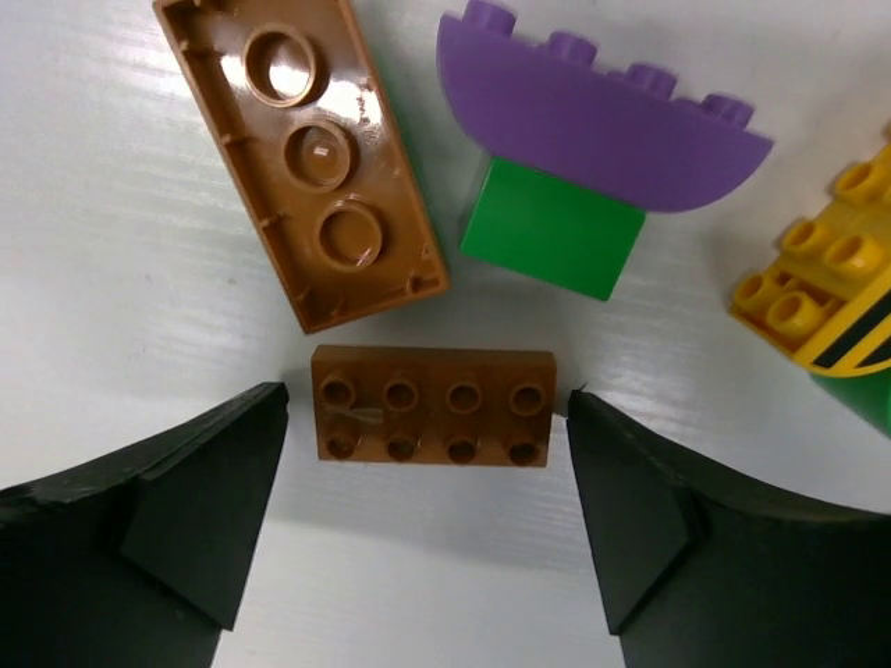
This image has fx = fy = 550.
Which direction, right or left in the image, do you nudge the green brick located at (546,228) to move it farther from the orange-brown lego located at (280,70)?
Right
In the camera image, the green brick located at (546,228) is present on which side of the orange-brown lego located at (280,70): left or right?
Right
